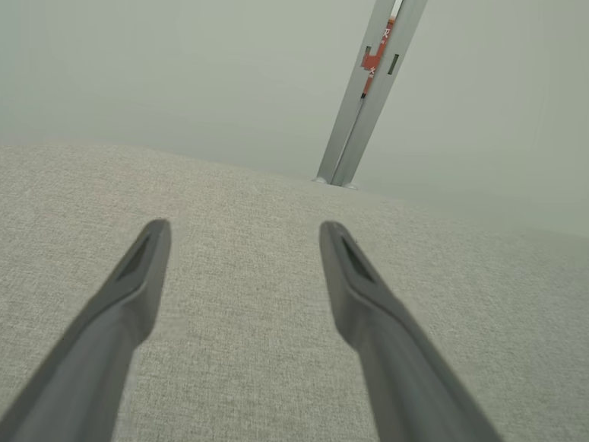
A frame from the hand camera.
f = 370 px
proximity winner point (518, 70) vs point (186, 402) ... Point (186, 402)
point (458, 45) distance to camera ... 67 cm
closer to viewer point (432, 364) vs point (289, 67) ... Point (432, 364)
point (156, 203) distance to camera ... 32 cm
